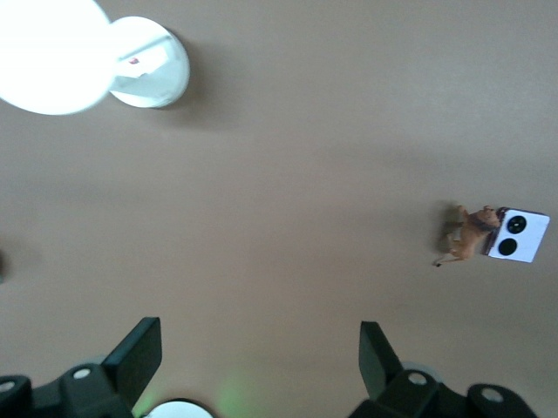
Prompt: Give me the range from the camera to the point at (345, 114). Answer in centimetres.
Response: 51.4 centimetres

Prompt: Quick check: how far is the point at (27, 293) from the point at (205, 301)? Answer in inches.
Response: 13.0 inches

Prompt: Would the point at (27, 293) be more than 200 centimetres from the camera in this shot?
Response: no

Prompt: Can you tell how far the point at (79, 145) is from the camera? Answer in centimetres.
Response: 53.6 centimetres

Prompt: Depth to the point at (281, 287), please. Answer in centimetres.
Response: 60.2 centimetres

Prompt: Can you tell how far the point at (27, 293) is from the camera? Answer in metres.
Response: 0.618 metres

